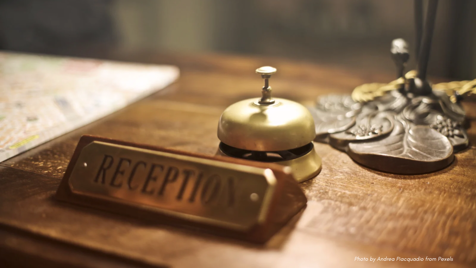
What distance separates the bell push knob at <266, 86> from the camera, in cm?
Roughly 42.2 cm from the viewpoint.
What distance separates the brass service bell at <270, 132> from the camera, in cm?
Its depth is about 40.0 cm.
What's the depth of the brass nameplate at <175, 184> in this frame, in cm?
About 37.2 cm.
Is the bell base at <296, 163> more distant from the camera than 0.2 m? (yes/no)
yes
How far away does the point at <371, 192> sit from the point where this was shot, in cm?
It's about 41.2 cm away.
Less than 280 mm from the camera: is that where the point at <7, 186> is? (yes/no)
no
